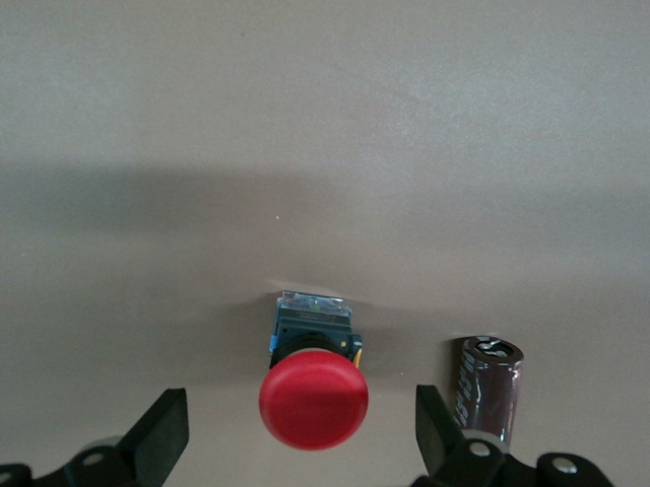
camera to the point at (100, 284) distance pls
In m, please. Round it.
0.20 metres.

camera to the point at (601, 320) distance pls
In m, please. Round it.
0.22 metres.

camera to the point at (179, 398) distance pls
In m, please. Round it.
0.14 metres.

camera to the point at (213, 193) distance pls
In m, please. Round it.
0.19 metres.

camera to the point at (415, 148) distance pls
In m, please. Round it.
0.19 metres.

camera to the point at (541, 30) distance pls
In m, please. Round it.
0.18 metres.

How far does the camera sit from the point at (372, 468)? In m, please. Round it.
0.23 metres.

